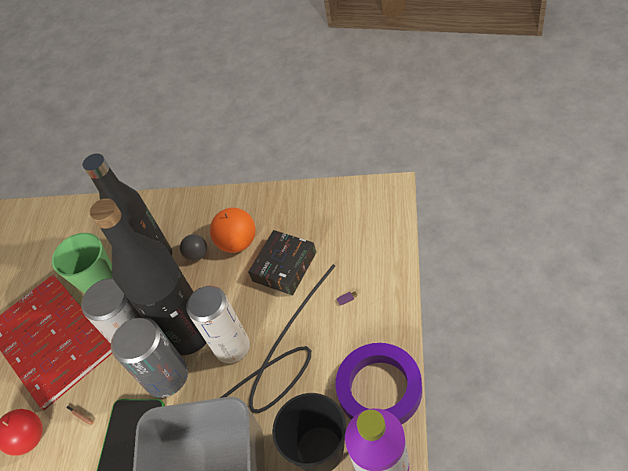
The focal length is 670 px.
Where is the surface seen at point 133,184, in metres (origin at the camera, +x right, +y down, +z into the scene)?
(-0.595, -0.166, 2.208)

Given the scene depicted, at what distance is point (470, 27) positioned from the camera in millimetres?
2354

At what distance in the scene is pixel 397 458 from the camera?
2.425ft

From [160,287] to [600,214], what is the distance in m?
1.41

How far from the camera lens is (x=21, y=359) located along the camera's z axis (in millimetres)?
1001

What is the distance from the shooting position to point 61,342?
1007 millimetres

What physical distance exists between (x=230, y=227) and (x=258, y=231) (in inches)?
2.98

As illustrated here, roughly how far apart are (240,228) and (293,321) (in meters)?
0.16

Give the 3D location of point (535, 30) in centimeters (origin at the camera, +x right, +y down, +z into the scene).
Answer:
(75.7, -70.0, 229.2)

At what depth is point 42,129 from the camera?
96.18 inches

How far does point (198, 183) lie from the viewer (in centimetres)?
216.3

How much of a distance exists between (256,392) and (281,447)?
0.13 meters

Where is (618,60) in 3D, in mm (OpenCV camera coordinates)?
(982, -564, 2168)

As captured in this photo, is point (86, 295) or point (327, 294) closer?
point (86, 295)

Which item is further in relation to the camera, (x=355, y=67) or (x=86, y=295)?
(x=355, y=67)

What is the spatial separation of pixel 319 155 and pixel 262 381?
1.30 metres

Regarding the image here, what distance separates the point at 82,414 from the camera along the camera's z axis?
36.96 inches

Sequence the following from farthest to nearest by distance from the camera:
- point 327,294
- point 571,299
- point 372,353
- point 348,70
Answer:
point 348,70
point 571,299
point 327,294
point 372,353

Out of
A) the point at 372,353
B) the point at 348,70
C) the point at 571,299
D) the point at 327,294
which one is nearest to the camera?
the point at 372,353

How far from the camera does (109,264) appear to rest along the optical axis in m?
1.03

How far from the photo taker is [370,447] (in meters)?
0.73

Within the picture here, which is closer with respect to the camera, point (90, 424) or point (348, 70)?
point (90, 424)

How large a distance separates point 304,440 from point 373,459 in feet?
0.52
